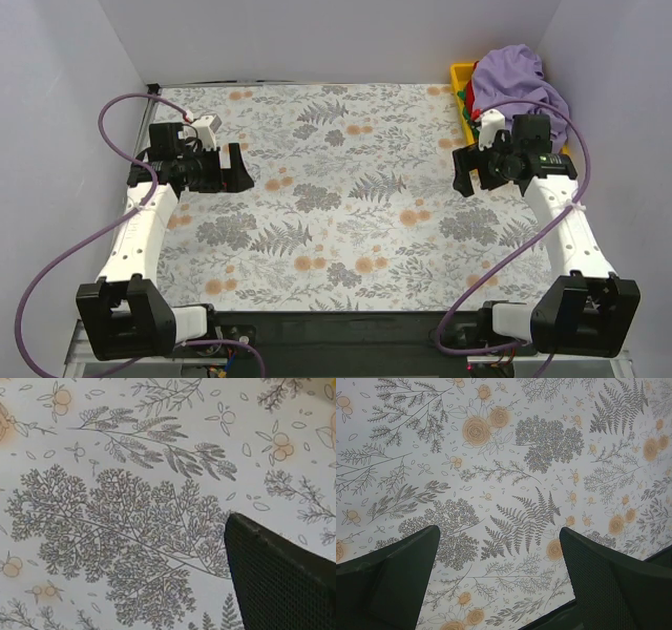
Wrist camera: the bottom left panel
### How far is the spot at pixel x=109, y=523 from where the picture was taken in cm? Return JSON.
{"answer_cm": 30.7}

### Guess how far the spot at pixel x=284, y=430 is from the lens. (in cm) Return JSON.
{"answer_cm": 30.8}

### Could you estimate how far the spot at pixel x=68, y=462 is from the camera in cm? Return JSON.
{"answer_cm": 29.4}

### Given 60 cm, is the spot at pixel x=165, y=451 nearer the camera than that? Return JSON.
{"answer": true}

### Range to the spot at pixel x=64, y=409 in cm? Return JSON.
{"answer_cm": 28.6}

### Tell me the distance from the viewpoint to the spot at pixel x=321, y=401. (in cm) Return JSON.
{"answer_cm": 30.6}

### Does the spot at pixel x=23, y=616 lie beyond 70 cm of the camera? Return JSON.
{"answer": false}

